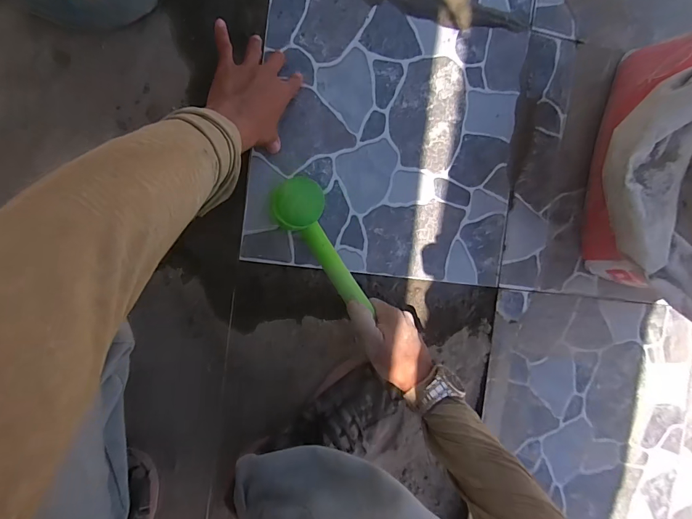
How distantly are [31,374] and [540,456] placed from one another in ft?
2.490

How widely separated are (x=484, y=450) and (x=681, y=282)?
0.317 metres

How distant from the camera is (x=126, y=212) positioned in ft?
0.613

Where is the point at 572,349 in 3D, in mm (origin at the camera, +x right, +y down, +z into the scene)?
(376, 150, 683)

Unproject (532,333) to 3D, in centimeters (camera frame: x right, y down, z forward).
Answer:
(30.1, 11.9, 66.0)

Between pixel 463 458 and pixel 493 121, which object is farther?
pixel 493 121

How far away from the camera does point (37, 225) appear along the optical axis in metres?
0.152

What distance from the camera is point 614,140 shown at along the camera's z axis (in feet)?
1.579

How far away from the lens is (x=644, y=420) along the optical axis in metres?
0.727

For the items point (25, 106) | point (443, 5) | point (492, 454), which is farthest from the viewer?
point (443, 5)

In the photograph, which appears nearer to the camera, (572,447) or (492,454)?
(492,454)

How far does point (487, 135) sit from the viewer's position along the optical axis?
604 millimetres

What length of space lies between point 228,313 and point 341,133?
0.303 meters

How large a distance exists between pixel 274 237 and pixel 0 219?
1.280 ft

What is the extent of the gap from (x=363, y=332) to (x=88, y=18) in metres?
0.524

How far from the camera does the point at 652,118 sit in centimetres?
45.1

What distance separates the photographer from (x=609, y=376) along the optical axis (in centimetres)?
70.6

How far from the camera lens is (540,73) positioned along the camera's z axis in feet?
2.040

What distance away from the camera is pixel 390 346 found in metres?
0.478

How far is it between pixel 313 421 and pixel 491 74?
0.569 meters

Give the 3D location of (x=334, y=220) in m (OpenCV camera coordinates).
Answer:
(-0.018, -0.057, 0.557)

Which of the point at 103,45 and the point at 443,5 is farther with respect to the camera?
the point at 443,5

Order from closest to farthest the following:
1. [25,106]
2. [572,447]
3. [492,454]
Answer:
[492,454] < [25,106] < [572,447]
